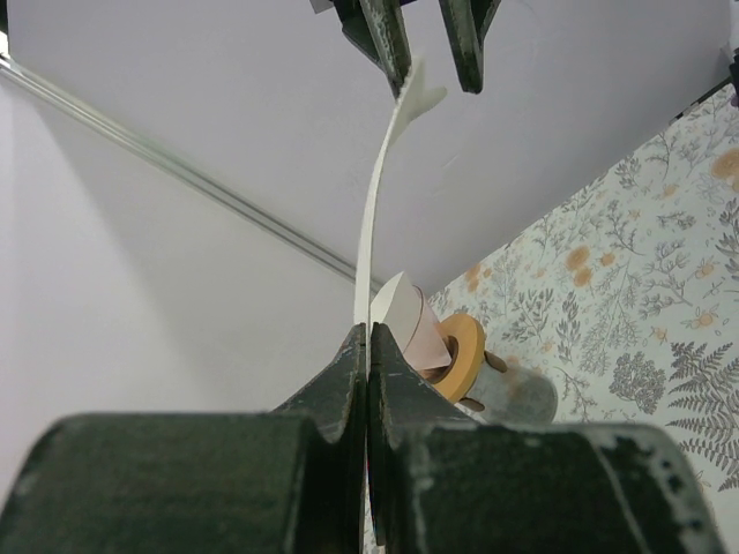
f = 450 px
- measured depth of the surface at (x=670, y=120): 67.0 centimetres.
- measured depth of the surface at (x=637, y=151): 63.6 centimetres.
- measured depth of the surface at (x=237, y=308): 85.3 centimetres.
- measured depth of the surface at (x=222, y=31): 71.1 centimetres.
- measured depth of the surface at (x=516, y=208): 83.6 centimetres.
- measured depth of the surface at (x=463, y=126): 74.5 centimetres.
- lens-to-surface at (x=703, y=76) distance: 62.0 centimetres.
